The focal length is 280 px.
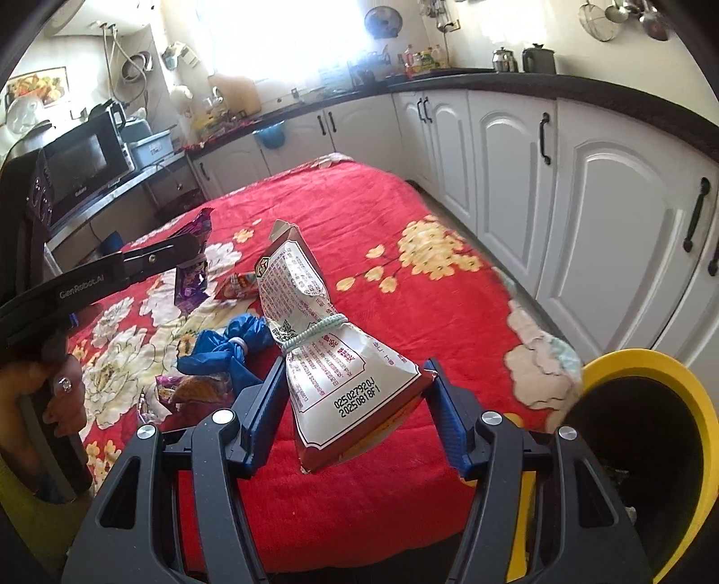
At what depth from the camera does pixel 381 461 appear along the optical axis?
5.11 inches

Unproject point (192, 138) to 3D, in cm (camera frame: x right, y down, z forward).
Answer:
(-120.4, -114.3, 150.8)

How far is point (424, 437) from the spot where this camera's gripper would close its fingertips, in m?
0.055

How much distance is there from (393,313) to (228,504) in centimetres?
17.5

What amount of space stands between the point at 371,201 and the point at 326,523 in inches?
13.43

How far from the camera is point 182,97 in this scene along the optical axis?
1252 millimetres

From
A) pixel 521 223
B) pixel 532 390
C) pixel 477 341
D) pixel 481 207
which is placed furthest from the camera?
pixel 481 207

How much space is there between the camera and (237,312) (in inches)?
9.93

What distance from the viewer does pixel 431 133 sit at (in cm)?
109.1

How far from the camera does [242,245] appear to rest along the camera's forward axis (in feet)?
1.184

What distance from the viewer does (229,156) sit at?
1364 mm

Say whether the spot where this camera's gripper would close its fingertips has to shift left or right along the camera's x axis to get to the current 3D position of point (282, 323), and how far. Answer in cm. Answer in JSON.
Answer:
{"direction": "left", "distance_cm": 3.6}

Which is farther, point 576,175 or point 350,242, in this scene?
point 576,175

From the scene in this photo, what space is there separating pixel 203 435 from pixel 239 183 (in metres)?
1.732

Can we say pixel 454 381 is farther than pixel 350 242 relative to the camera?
No

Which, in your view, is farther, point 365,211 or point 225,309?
point 365,211

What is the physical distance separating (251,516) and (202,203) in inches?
65.29

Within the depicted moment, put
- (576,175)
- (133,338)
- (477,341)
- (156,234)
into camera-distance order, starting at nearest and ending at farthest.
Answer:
(477,341)
(133,338)
(576,175)
(156,234)

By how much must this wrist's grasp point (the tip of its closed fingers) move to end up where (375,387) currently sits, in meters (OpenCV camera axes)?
(0.005, -0.005, -0.040)

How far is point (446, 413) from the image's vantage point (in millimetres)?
85

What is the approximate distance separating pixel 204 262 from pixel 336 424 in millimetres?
158

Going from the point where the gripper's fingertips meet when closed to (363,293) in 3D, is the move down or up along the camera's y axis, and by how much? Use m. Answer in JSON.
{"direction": "up", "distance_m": 0.038}

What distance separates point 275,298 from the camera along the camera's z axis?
130 mm

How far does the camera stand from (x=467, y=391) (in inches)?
3.60

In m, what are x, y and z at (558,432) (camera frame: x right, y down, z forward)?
(0.064, 0.044, 0.062)

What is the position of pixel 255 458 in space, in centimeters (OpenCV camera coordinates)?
(-3.0, 4.8, 6.7)

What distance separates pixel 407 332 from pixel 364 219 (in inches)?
7.03
